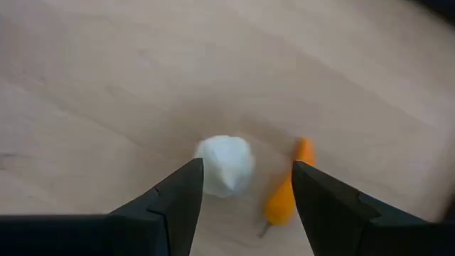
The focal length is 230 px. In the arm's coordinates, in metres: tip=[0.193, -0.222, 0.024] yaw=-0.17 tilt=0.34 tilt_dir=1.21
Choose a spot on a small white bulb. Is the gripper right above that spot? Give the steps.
Small white bulb: at (227, 163)
Going straight down, the gripper lands at: (245, 160)
Offset right in the picture ≈ -0.011 m
Offset up in the picture ≈ -0.001 m
Picture right, in the arm's axes = (cos(yaw), sin(yaw)) = (cos(-0.17), sin(-0.17)) = (0.986, -0.169)
Picture up, in the arm's axes = (-sin(yaw), cos(yaw)) = (0.169, 0.986)
Move = offset right × picture right + offset up × picture up = -0.011 × (0.986, -0.169) + (-0.001) × (0.169, 0.986) = (-0.011, 0.001) m
New position = tip + move = (0.193, -0.222) + (-0.011, 0.001) = (0.182, -0.221) m
Length of the move = √((-0.011)² + 0.001²) = 0.011 m
Lined up (within 0.02 m)? 0.011 < 0.02, so yes
